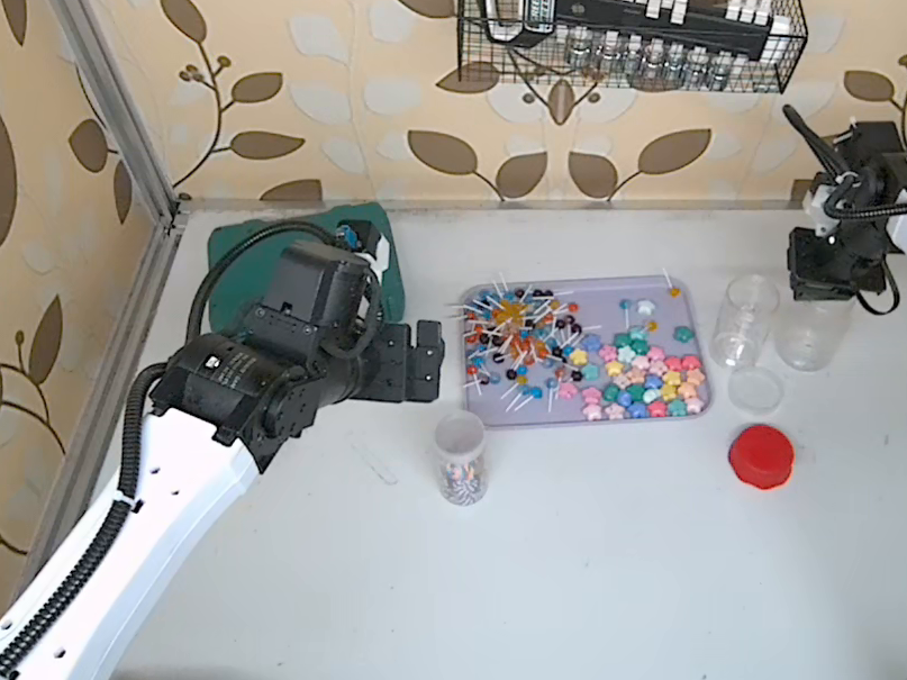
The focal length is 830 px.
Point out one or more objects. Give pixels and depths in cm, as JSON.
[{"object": "small clear sprinkles jar", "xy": [460, 438], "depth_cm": 88.1}, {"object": "red jar lid", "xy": [759, 454], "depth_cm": 96.0}, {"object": "black socket set rack", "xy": [623, 28], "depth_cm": 87.6}]
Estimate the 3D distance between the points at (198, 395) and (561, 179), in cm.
81.3
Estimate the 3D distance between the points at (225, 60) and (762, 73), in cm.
67.1
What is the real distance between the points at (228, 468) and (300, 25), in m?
0.715
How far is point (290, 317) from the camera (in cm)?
55.2
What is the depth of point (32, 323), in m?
0.958
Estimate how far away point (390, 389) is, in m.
0.671
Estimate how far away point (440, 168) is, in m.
1.215
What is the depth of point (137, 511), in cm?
45.1
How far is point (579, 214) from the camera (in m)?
1.227
